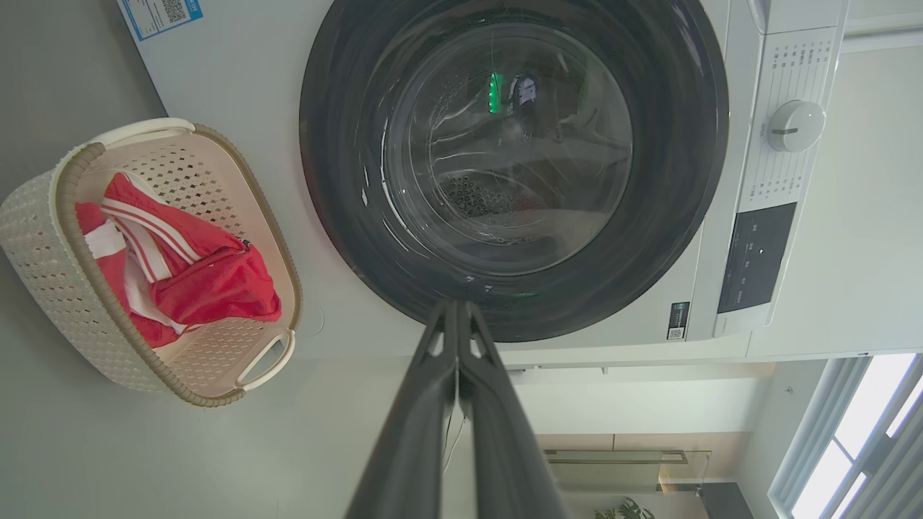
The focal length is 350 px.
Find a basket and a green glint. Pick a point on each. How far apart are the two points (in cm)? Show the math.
Basket: at (181, 156), depth ≈ 36.6 cm
Green glint: at (495, 76), depth ≈ 40.3 cm
Gap in the image plane ≈ 35.5 cm
Depth gap = 40.3 − 36.6 = 3.7 cm
Straight-line distance = √(gap in the image plane² + depth gap²) = √(35.5² + 3.7²) = 35.7 cm
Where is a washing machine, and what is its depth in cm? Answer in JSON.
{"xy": [533, 157], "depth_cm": 43.7}
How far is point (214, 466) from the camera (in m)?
0.494
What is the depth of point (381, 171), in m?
0.434
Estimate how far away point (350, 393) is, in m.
0.894
